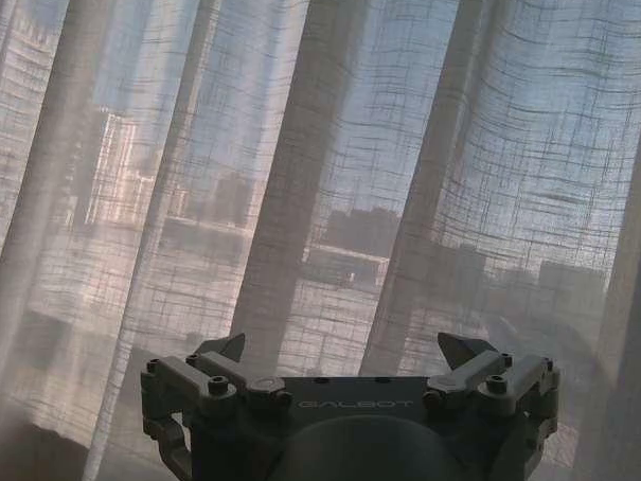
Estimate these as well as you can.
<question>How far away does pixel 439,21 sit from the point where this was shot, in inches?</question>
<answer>17.3 in</answer>
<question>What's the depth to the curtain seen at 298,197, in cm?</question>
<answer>42.6 cm</answer>
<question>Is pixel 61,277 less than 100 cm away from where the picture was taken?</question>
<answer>Yes</answer>
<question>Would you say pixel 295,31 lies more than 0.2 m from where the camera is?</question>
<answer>Yes</answer>
